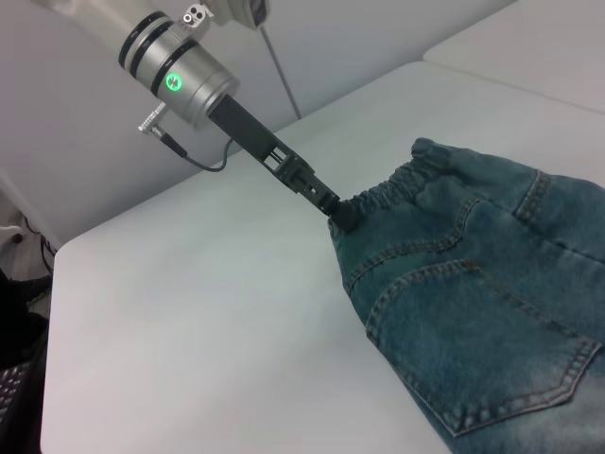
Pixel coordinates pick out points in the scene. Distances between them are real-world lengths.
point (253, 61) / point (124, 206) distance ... 28 centimetres
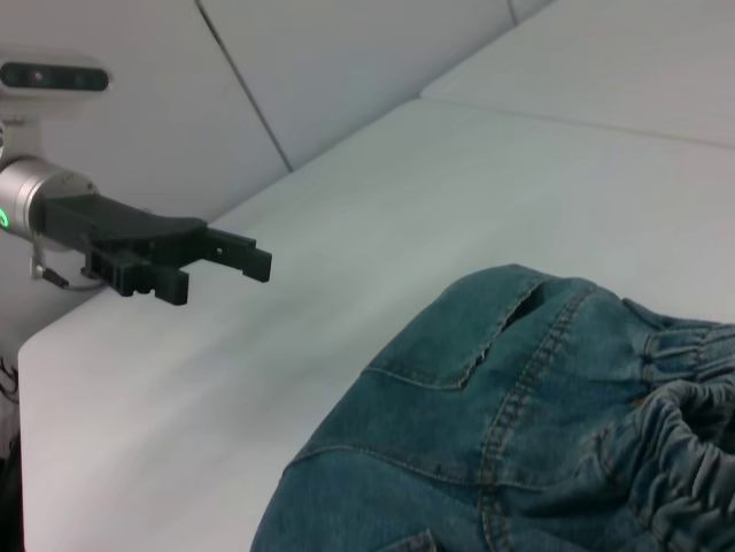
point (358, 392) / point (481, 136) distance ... 41 centimetres
